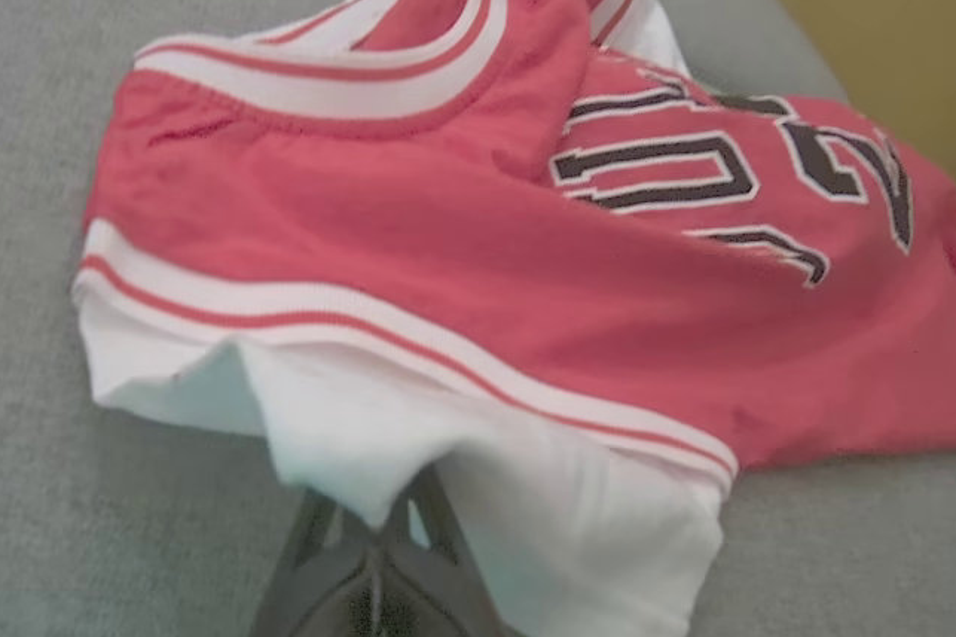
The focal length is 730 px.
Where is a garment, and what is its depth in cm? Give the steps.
Position in the image: (580, 277)
Endpoints: (141, 52), (877, 452)
Apparent size = sqrt((877 - 141)^2 + (452 - 52)^2) = 838 px
Real size: about 23.7 cm
Depth = focal length * real size / apparent size = 730 * 23.7 / 838 = 20.6 cm
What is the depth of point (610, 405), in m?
0.175
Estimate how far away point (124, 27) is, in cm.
20.1
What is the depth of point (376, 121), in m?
0.199
